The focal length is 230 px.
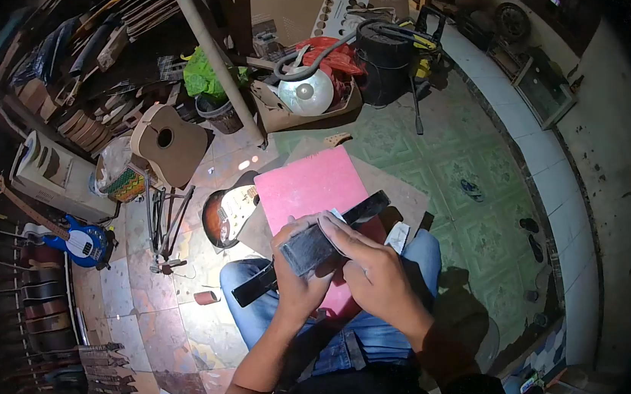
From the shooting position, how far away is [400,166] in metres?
1.227

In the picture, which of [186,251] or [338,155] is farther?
[186,251]

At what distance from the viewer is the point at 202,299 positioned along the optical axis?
0.996 metres

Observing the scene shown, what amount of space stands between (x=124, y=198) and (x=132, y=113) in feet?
1.909

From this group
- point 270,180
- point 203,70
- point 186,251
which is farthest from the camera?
point 186,251

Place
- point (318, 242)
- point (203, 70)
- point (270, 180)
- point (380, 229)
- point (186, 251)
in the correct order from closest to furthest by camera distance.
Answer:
point (318, 242), point (380, 229), point (270, 180), point (203, 70), point (186, 251)

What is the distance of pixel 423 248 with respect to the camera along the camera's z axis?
593 millimetres

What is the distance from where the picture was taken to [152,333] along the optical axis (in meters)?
0.948

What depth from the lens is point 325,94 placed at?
1.143m

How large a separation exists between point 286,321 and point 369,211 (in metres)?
0.268

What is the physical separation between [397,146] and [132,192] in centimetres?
170.2

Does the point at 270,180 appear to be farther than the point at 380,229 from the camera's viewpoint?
Yes

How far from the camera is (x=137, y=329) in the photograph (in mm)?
946

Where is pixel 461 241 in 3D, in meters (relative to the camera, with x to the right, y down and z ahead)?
(0.786, 0.220, 1.051)

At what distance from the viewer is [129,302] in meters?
1.005

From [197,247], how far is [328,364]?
994 millimetres

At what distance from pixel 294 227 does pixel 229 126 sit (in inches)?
47.01

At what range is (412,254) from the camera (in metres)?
0.602

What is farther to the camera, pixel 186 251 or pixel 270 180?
pixel 186 251

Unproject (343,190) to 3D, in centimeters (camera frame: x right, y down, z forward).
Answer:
(9.1, -2.2, 75.3)

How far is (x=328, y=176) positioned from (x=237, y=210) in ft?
1.911

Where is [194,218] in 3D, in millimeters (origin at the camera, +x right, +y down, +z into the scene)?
(-681, 113, 1185)

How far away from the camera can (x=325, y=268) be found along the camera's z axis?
28.9 cm
